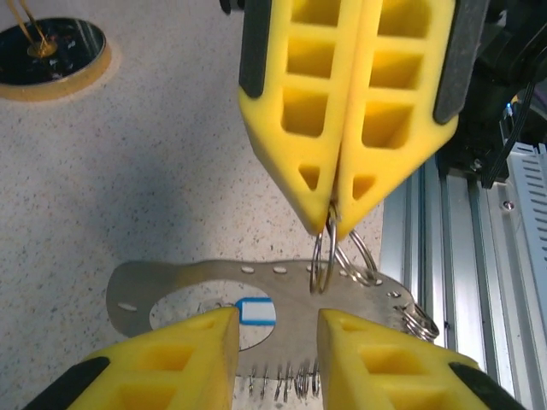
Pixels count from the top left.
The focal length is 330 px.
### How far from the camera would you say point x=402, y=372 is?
about 2.8 inches

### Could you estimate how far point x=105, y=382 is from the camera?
about 2.3 inches

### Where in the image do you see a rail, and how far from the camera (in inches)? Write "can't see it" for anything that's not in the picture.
x=478, y=256, 11.9 inches

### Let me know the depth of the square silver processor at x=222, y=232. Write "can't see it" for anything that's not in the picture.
can't see it

